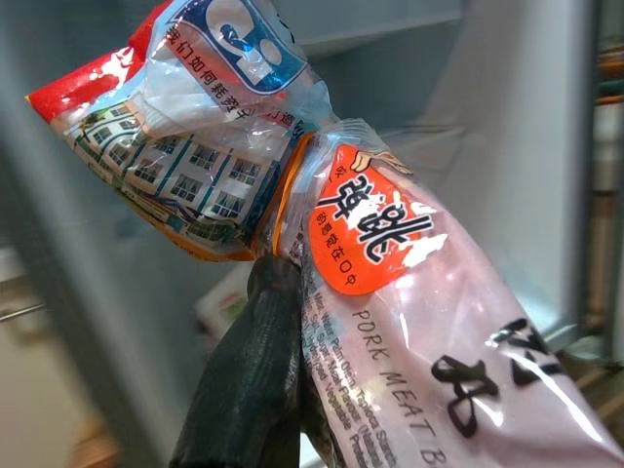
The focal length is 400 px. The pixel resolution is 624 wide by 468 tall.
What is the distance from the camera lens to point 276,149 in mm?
84

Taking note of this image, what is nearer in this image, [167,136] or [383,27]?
[167,136]

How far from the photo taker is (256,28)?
7.5 cm

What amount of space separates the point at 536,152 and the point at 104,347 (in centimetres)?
36.0

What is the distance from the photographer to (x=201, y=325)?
334 millimetres

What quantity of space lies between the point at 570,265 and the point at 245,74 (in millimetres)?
378

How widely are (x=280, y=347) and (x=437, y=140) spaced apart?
1.375ft

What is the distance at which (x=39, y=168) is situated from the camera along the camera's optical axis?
7.06 inches

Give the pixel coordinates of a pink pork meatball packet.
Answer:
[409,331]

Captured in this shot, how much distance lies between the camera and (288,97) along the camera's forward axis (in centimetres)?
8.3

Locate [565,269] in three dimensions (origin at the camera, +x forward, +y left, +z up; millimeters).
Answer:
(362, -231, -33)

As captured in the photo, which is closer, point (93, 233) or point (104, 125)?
point (104, 125)

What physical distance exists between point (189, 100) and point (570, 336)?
42.1 cm

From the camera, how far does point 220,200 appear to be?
0.274ft

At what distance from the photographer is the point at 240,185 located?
8.4cm

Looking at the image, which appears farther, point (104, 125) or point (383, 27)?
point (383, 27)

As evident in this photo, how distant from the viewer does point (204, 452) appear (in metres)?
0.054

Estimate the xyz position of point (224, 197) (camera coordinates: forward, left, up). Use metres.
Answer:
(0.084, 0.019, 0.008)
